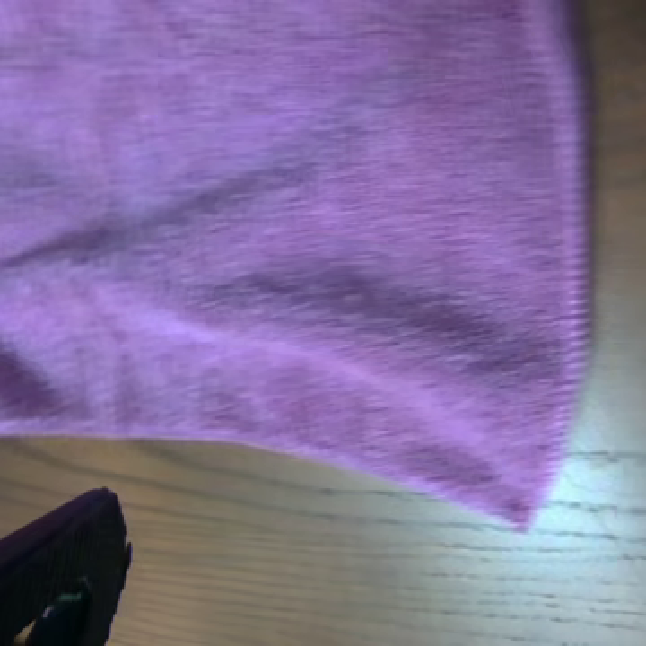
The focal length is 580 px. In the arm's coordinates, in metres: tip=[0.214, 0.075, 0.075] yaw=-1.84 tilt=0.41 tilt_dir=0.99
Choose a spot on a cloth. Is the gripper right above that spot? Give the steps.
Cloth: at (201, 214)
Where the gripper would land: (497, 356)
Error right in the image ≈ -0.101 m
Error up in the image ≈ 0.036 m
Image right, in the arm's axes = (cos(yaw), sin(yaw)) = (cos(-1.84), sin(-1.84)) = (-0.266, -0.964)
Image up, in the arm's axes = (-sin(yaw), cos(yaw)) = (0.964, -0.266)
Move = error right · image right + error up · image up = -0.101 · (-0.266, -0.964) + 0.036 · (0.964, -0.266) = (0.062, 0.088) m
Goal = tip + move = (0.214, 0.075) + (0.062, 0.088) = (0.276, 0.163) m
Length of the move = √(0.062² + 0.088²) = 0.108 m
Lined up (within 0.02 m)? 0.108 ≥ 0.02, so no
